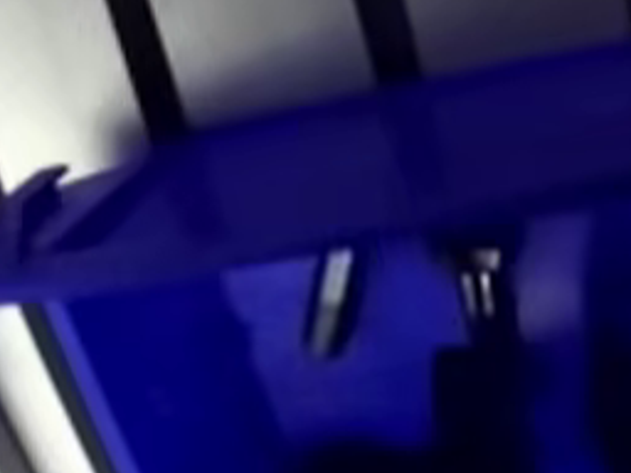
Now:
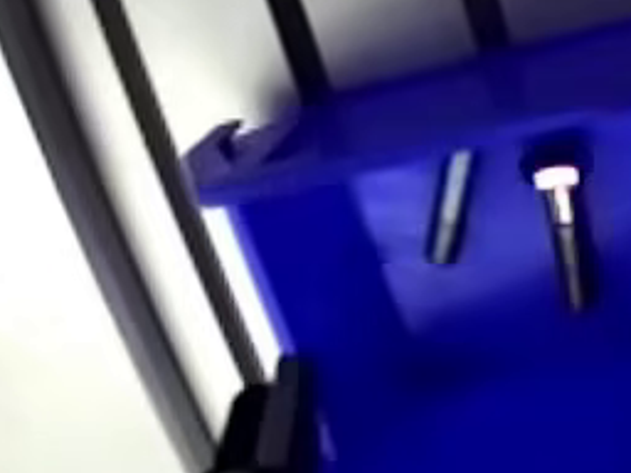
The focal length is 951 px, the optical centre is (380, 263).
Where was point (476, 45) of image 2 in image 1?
[376, 73]
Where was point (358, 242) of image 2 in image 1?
[216, 331]
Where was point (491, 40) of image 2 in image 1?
[397, 67]
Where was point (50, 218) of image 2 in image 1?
out of view
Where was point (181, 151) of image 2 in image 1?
[9, 196]
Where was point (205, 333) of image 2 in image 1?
[55, 423]
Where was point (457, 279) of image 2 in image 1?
[346, 370]
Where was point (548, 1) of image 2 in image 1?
[475, 21]
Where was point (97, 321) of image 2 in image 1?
out of view
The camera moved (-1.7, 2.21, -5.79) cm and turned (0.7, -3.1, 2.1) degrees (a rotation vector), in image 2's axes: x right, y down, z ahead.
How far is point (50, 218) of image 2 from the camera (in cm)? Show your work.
Match in image 1: out of view, so can't triangulate
Estimated depth ≈ 26.9 cm
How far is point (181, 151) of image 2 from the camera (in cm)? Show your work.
Match in image 1: (9, 196)
Lens distortion: too large to triangulate
Estimated depth ≈ 26.7 cm
